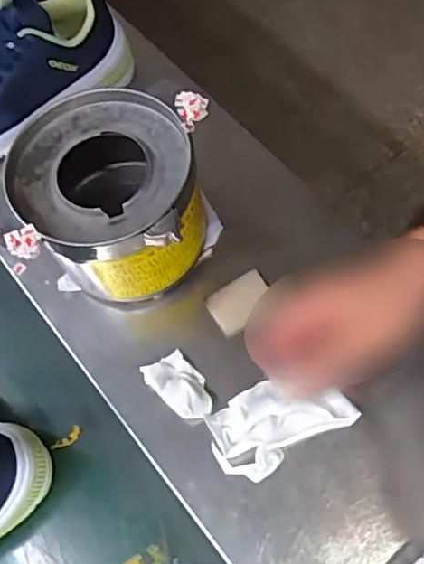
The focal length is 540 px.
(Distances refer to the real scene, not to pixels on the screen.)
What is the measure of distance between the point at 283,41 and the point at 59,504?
139.1cm

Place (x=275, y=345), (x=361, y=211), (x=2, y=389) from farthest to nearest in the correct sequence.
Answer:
(x=361, y=211), (x=2, y=389), (x=275, y=345)

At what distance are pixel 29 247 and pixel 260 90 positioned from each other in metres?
1.24

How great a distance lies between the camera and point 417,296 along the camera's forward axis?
1.050 feet

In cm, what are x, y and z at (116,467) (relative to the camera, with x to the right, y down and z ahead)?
(-8.1, 15.7, 45.7)

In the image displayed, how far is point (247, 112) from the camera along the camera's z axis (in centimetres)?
150.1

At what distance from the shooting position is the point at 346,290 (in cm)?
32.8

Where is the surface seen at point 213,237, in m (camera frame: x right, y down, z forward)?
(0.002, -0.041, 0.499)

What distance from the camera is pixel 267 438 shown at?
1.368ft

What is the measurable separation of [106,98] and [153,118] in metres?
0.04

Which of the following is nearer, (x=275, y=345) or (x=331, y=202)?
(x=275, y=345)

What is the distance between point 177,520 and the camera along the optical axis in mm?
435

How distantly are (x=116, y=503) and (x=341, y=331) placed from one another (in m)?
0.25

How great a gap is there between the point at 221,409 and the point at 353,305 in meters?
0.17

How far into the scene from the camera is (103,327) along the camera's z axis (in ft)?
1.58

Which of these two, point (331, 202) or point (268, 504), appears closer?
point (268, 504)

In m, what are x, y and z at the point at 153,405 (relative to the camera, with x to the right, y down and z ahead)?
(-0.048, 0.101, 0.442)

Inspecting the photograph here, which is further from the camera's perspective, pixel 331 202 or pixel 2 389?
pixel 331 202

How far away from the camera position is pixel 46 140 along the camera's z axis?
440 millimetres

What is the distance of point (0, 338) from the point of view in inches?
19.58

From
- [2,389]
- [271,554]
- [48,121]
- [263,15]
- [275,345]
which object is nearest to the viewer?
[275,345]

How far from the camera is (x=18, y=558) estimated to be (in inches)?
17.31

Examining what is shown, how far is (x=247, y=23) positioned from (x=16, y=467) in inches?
54.17
